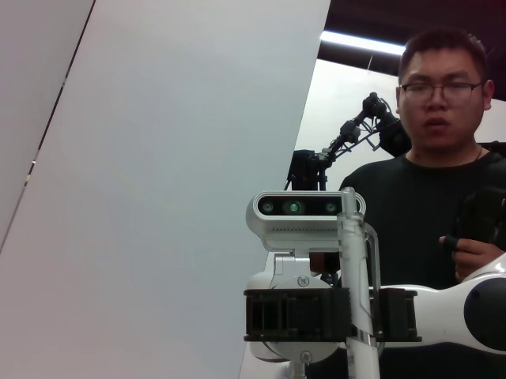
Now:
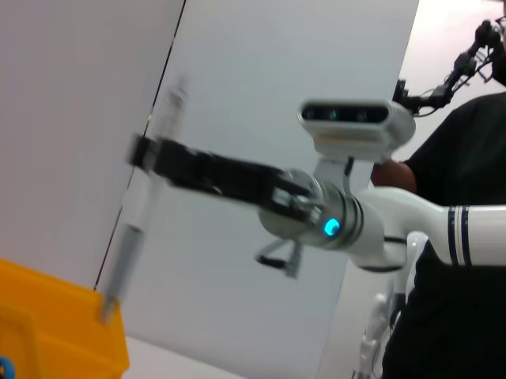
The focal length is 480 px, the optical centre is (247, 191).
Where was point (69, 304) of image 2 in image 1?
out of view
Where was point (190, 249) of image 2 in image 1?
[67, 331]
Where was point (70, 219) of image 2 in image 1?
out of view
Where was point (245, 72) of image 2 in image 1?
[136, 131]
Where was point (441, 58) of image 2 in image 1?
[331, 120]
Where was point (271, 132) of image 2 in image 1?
[165, 196]
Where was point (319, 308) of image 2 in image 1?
out of view
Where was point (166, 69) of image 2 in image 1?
[45, 125]
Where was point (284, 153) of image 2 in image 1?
[178, 219]
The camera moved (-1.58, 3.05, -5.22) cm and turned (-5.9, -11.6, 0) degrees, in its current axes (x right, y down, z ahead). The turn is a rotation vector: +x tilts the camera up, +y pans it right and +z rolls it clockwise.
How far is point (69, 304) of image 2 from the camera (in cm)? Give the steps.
Same point in image 1: out of view, so can't triangulate
Depth by eye: about 51.6 cm
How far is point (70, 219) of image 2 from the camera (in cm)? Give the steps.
Same point in image 1: out of view, so can't triangulate
Depth by eye: about 70.9 cm
